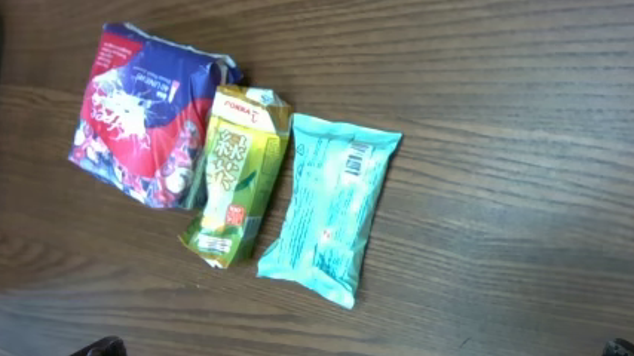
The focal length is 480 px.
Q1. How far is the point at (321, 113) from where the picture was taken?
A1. Depth: 38.3cm.

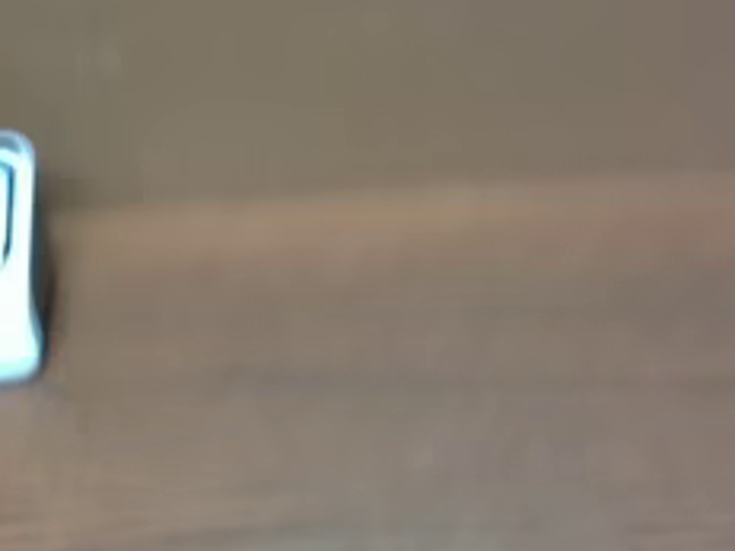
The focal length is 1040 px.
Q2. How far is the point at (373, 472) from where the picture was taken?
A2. Depth: 53.0cm.

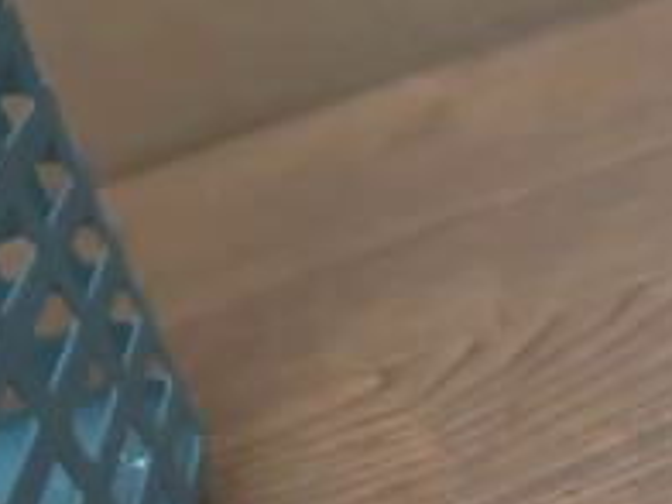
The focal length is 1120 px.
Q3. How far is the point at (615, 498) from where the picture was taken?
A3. Depth: 31.8cm.

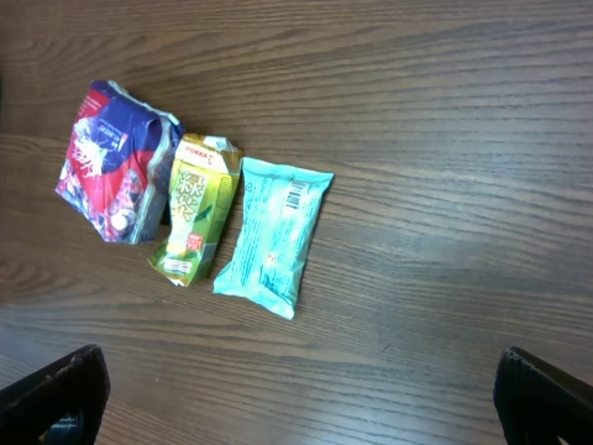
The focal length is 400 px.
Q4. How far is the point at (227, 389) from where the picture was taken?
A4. Depth: 39.1cm.

